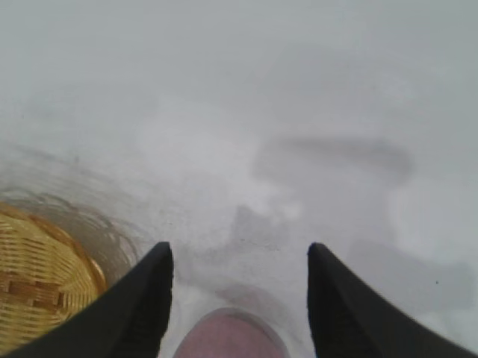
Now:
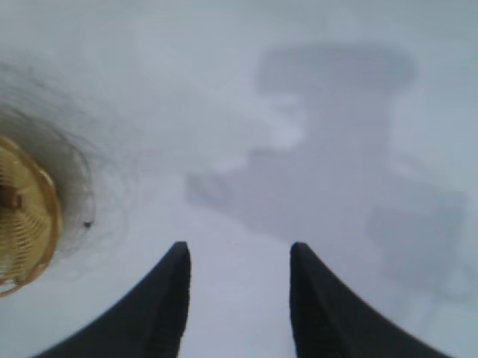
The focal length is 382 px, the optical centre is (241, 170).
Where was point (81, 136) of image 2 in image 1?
[128, 221]
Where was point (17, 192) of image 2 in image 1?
[59, 289]
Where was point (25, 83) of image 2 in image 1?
[70, 172]
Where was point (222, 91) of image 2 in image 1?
[275, 159]
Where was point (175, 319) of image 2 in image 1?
on the gripper
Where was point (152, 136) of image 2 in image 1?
[204, 214]
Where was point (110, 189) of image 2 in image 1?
hidden
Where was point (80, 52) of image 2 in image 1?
[127, 136]
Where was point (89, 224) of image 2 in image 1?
hidden
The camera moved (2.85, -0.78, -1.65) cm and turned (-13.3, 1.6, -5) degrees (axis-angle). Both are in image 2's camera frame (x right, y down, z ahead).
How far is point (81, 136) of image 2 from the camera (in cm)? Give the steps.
Same point in image 1: (128, 221)
Lens distortion: small
With the camera's turn undone = (128, 221) rotated by (13.3, -1.6, 5) degrees = (116, 121)
Disparity in x = 116 − 81 = 35 px
Pixels from centre = 116 − 241 = -125 px
Depth = (focal length × move right − pixels from centre × move ahead) / disparity = (382 × 2.85 − (-125) × (-1.65)) / 35 = (1088.7 − 206.25) / 35 = 882.45 / 35 = 25.2 cm
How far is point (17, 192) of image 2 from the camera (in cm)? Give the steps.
Same point in image 1: (59, 289)
Lens distortion: small
With the camera's turn undone = (59, 289) rotated by (13.3, -1.6, 5) degrees = (47, 182)
Disparity in x = 47 − 17 = 30 px
Pixels from centre = 47 − 241 = -194 px
Depth = (focal length × move right − pixels from centre × move ahead) / disparity = (382 × 2.85 − (-194) × (-1.65)) / 30 = (1088.7 − 320.1) / 30 = 768.6 / 30 = 25.6 cm
